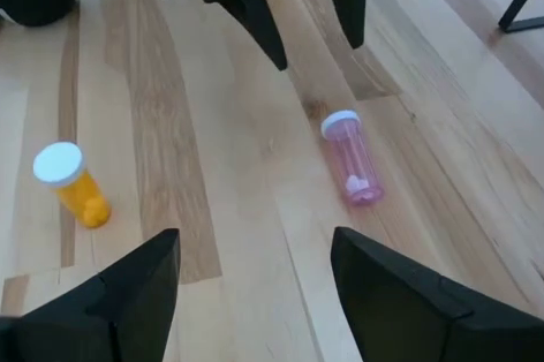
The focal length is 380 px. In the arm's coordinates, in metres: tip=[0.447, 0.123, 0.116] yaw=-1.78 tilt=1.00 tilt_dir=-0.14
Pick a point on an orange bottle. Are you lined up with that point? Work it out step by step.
Orange bottle: at (75, 185)
Where the gripper would land if lowered straight down: (263, 341)
Error right in the picture ≈ -0.100 m
Error up in the picture ≈ 0.070 m
Picture right, in the arm's axes = (cos(yaw), sin(yaw)) = (cos(-1.78), sin(-1.78)) = (-0.208, -0.978)
Picture up, in the arm's axes = (-sin(yaw), cos(yaw)) = (0.978, -0.208)
Move = error right × picture right + error up × picture up = -0.100 × (-0.208, -0.978) + 0.070 × (0.978, -0.208) = (0.089, 0.083) m
New position = tip + move = (0.447, 0.123) + (0.089, 0.083) = (0.536, 0.206) m
Length of the move = √(0.089² + 0.083²) = 0.122 m
Lined up (within 0.02 m)? 0.122 ≥ 0.02, so no
